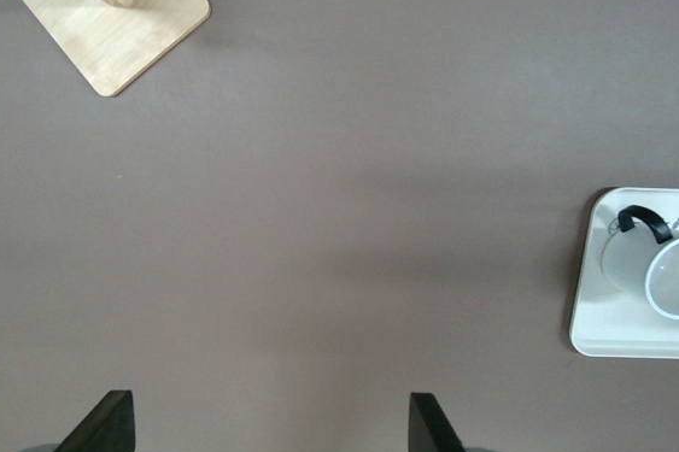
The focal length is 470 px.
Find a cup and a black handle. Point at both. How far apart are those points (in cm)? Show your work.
Cup: at (641, 257), depth ≈ 50.5 cm
Black handle: at (662, 235), depth ≈ 48.9 cm
Difference across the image ≈ 2.6 cm
Depth difference = 50.5 − 48.9 = 1.6 cm
Straight-line distance = √(difference across the image² + depth difference²) = √(2.6² + 1.6²) = 3.1 cm
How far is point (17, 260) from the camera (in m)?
0.578
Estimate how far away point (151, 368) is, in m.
0.614
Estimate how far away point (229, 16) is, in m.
0.510
